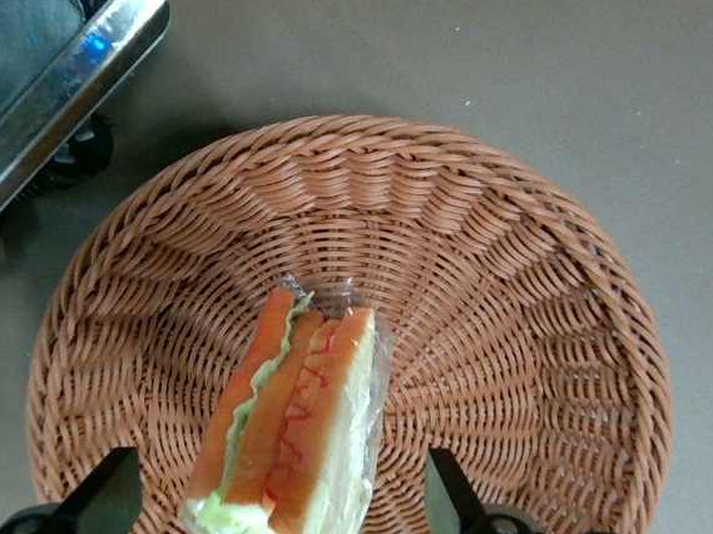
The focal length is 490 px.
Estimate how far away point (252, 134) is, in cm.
19.9
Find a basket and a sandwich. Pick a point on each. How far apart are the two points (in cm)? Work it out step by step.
Basket: at (520, 321), depth ≈ 25.2 cm
Sandwich: at (292, 434), depth ≈ 16.3 cm
Difference in the image plane ≈ 11.8 cm
Depth difference = 25.2 - 16.3 = 8.9 cm
Total distance = √(difference in the image plane² + depth difference²) = √(11.8² + 8.9²) = 14.8 cm
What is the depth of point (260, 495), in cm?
14.4
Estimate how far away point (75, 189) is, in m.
0.257
